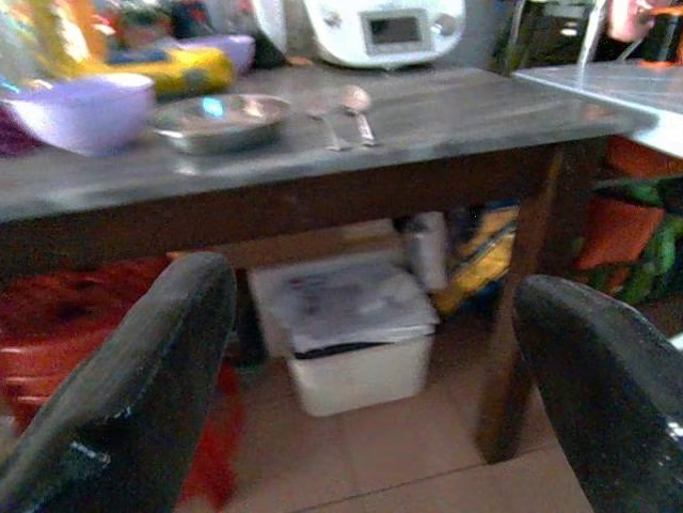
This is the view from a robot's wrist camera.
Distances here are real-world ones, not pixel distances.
The segment joining point column 425, row 497 and point column 414, row 337 has a length of 31.6 centimeters.
The actual distance between point column 481, row 232 and point column 548, row 40 is close to 41.4 centimeters.
The z-distance from the camera to point column 531, row 266 is 61.4 centimeters.
Checking point column 16, row 65 against point column 36, row 181, the one with less depth is point column 36, row 181.
The distance from point column 16, row 65 to point column 36, row 181 is 60.1 centimeters.
The range from the camera to point column 414, row 337 is 91.5 centimeters.
